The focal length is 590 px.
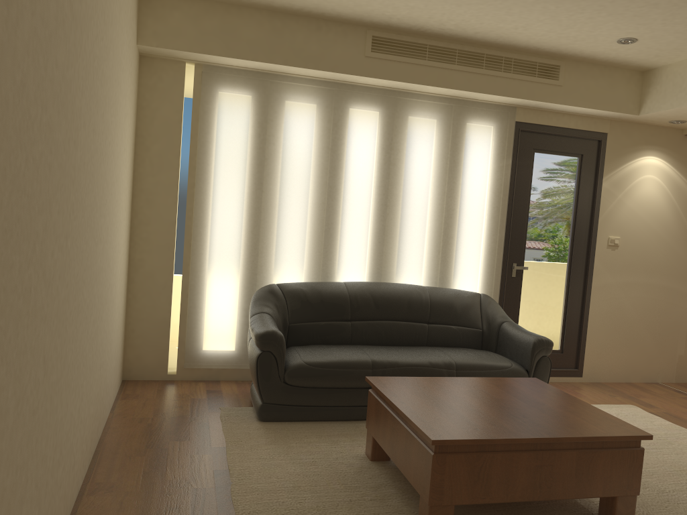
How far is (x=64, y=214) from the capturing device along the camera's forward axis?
86.3 inches

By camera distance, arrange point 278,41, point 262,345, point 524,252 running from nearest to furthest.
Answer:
point 262,345 < point 278,41 < point 524,252

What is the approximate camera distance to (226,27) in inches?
178

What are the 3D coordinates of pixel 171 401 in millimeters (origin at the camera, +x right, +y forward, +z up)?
(-1272, 4397, -1064)

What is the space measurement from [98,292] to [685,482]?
3.61 metres

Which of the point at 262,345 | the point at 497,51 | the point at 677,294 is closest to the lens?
the point at 262,345

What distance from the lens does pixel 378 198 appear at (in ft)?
17.2

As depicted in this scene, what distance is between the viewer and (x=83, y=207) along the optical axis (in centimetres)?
259

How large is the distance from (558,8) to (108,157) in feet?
10.3

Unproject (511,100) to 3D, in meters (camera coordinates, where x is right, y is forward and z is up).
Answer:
(1.50, 5.29, 1.39)

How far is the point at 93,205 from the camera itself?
9.36ft

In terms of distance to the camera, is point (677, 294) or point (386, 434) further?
point (677, 294)

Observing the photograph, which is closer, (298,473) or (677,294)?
(298,473)

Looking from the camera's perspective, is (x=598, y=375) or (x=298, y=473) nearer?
(x=298, y=473)

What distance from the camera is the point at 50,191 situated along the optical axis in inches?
77.1

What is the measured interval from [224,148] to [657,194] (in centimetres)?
429

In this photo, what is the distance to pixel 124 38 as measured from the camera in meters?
3.65

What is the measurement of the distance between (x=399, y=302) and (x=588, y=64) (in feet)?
9.02

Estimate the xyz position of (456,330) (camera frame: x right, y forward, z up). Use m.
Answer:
(0.96, 5.03, -0.62)

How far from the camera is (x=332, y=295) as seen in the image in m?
4.80

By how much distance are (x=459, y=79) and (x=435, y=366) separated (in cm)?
242

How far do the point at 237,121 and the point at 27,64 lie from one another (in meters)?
3.33

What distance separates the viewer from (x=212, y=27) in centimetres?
450
